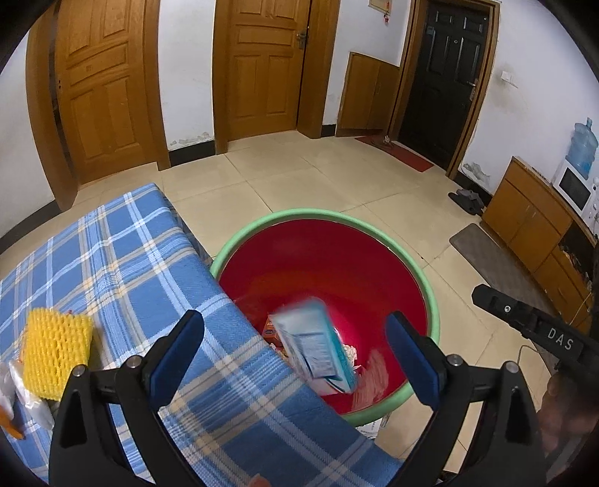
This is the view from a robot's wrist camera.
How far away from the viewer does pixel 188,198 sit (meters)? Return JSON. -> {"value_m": 1.18}
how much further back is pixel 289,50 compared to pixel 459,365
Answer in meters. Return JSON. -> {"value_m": 1.38}
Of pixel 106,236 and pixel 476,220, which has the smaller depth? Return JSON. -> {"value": "pixel 106,236"}
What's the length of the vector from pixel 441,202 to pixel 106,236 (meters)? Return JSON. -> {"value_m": 1.84}
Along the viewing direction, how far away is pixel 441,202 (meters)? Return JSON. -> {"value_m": 1.45}
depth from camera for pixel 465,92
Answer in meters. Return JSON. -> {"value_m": 1.36}
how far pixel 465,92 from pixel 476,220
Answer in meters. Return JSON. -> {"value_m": 1.30}
